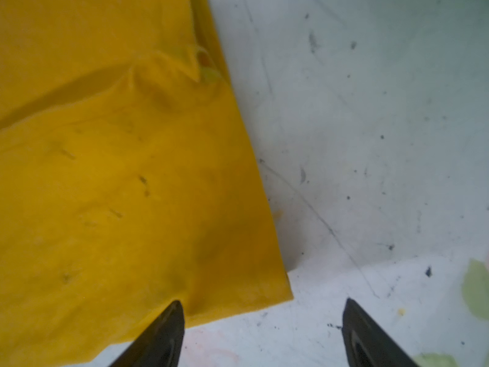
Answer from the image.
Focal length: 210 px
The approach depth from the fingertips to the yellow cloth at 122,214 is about 2.7 centimeters.
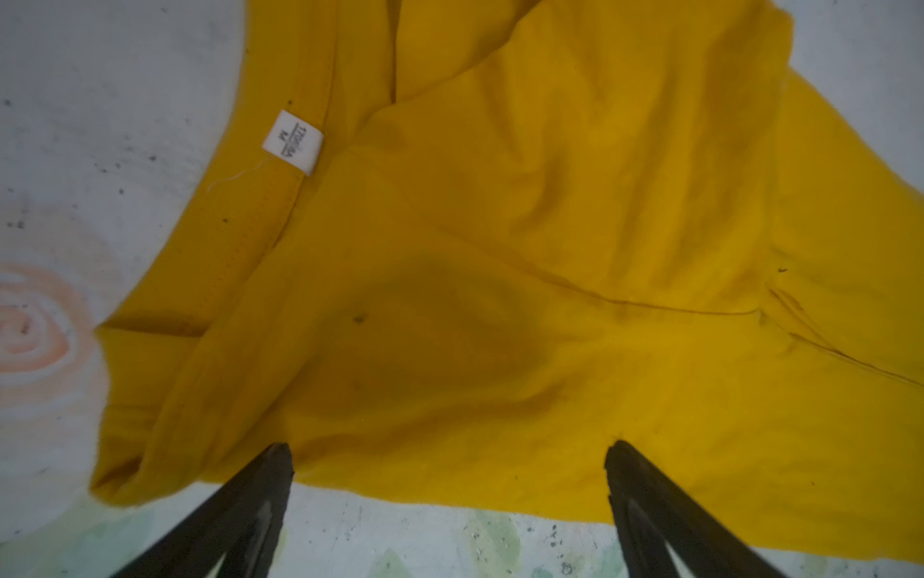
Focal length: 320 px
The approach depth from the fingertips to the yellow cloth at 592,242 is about 5.8 centimeters.
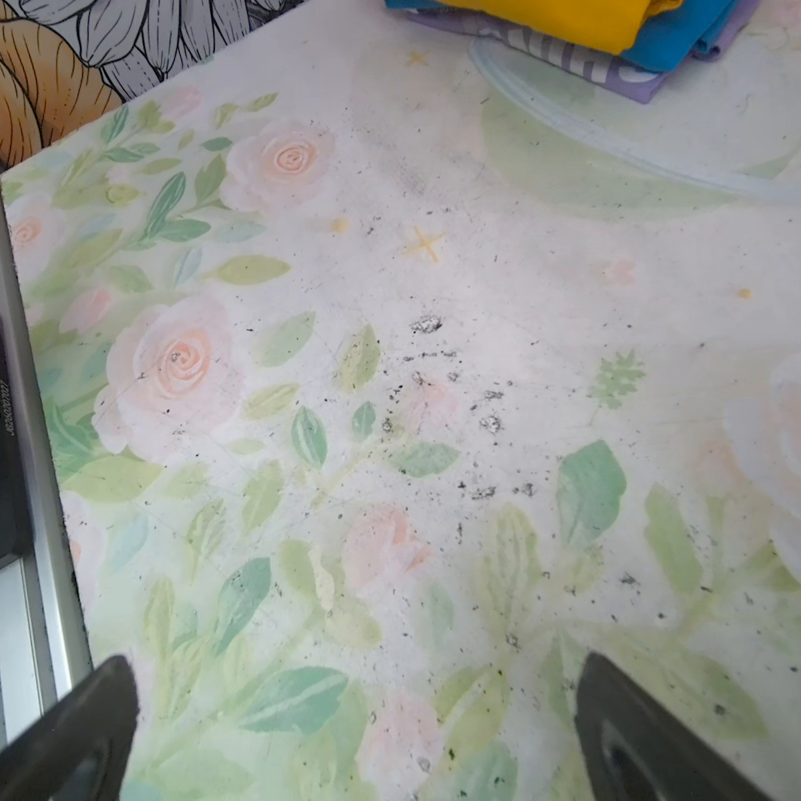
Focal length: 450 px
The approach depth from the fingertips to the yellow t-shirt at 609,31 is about 30.0 centimeters.
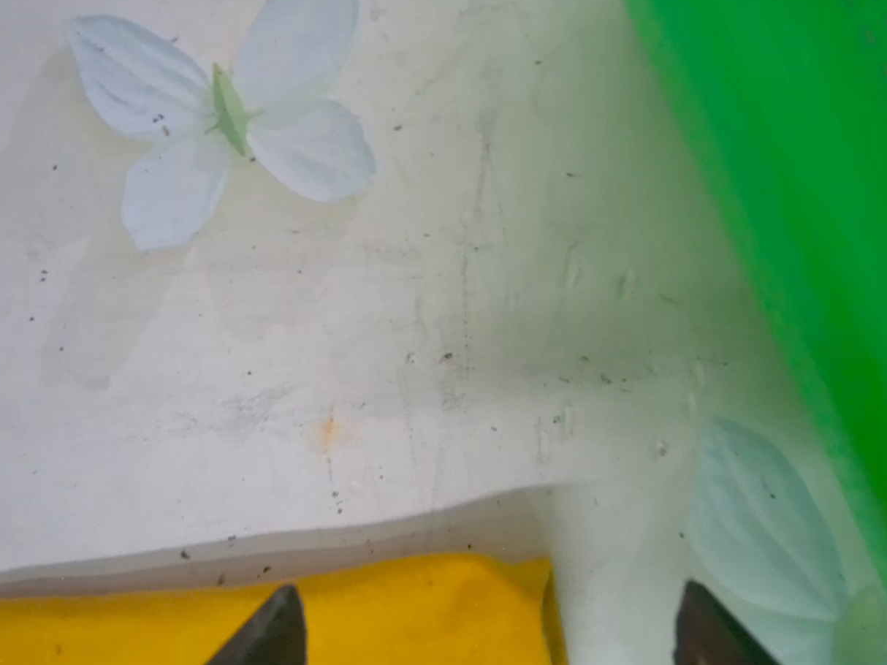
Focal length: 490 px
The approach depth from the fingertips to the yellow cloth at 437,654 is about 2.4 centimeters.
